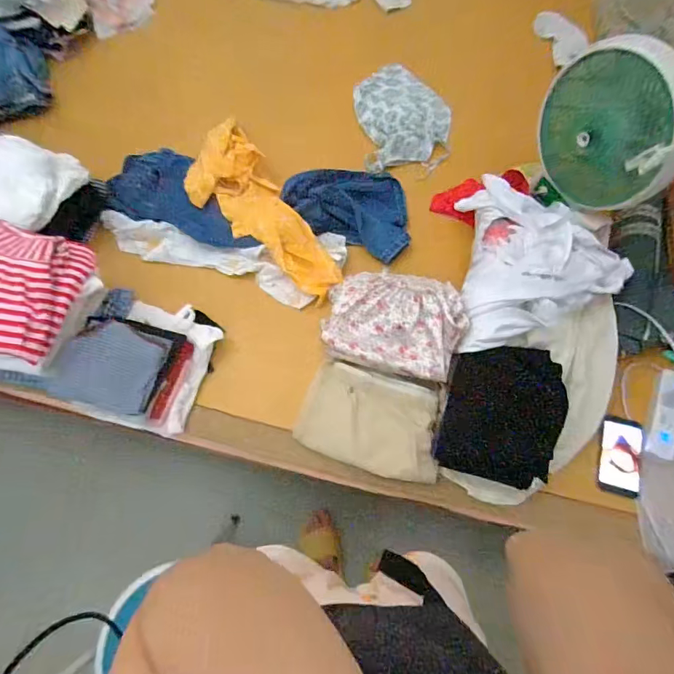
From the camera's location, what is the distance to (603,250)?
0.837 m

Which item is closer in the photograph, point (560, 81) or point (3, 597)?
point (560, 81)

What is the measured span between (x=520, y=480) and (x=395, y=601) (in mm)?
426

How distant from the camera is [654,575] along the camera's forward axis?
0.736 meters

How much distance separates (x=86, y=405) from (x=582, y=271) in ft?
3.099

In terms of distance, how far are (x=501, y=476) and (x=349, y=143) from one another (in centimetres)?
122.5

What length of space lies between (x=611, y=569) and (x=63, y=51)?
1.655 metres

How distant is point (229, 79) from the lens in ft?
4.522

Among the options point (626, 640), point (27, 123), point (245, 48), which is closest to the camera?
point (626, 640)

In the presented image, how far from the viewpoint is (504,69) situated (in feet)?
4.125

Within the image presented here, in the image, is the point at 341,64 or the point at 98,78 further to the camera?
the point at 341,64

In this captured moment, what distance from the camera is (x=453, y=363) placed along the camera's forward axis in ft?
2.661

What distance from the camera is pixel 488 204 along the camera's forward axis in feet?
3.030

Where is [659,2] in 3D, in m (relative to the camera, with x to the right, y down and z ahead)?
(0.865, -0.896, 1.152)

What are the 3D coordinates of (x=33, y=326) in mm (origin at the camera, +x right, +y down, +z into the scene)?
(-477, -17, 676)

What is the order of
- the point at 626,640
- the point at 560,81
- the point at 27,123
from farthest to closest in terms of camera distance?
the point at 27,123, the point at 560,81, the point at 626,640

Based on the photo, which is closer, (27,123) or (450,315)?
(450,315)

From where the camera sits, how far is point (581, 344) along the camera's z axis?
0.818 meters

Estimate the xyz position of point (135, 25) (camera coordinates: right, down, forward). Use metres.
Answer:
(-0.556, -0.857, 1.184)

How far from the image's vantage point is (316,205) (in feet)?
3.022

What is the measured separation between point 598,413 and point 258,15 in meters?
1.429

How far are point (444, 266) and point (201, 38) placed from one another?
39.94 inches

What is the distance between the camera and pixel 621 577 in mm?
741
